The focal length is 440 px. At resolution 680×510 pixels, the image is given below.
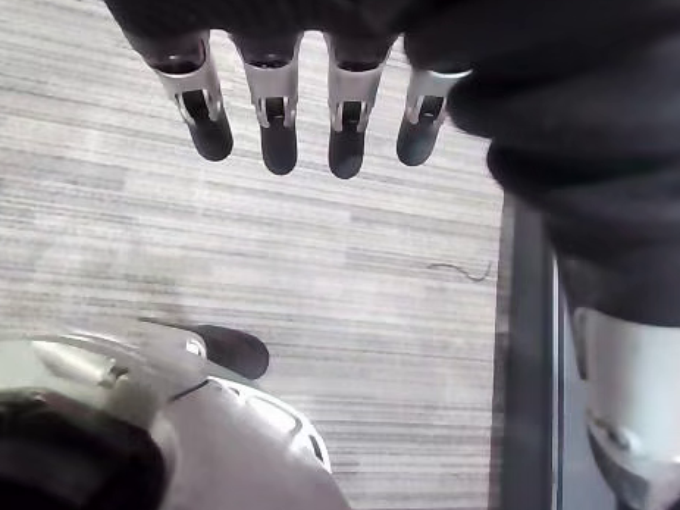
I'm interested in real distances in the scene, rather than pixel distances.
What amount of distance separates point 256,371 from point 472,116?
550 mm

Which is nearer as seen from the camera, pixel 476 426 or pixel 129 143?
pixel 129 143

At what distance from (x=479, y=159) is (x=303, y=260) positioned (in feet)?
1.09

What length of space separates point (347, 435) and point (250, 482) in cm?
51.4

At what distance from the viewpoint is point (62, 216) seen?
1.763 ft

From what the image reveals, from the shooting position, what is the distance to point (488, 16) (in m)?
0.06

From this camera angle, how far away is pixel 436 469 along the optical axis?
65.8cm

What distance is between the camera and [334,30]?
0.09 metres

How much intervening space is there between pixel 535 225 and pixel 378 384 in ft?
1.10

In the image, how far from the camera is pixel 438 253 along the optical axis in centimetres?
68.2

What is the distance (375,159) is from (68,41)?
426mm

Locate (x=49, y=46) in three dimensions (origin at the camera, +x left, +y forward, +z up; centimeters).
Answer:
(36.0, 55.4, 25.8)

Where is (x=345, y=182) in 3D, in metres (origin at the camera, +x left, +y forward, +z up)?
(-0.009, 0.650, 0.104)

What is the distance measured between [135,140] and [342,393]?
438 mm

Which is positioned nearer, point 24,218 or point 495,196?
point 24,218

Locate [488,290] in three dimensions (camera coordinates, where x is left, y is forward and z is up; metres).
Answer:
(-0.233, 0.703, -0.056)

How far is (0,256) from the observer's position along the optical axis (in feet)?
1.68

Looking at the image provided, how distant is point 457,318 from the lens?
683 millimetres

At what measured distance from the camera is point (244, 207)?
60.4 cm

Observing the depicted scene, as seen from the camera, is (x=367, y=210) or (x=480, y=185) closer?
(x=367, y=210)

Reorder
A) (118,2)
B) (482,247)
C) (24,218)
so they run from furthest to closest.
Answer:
(482,247) > (24,218) > (118,2)

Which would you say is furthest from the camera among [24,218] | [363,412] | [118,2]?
[363,412]

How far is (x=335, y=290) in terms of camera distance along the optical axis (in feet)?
2.06
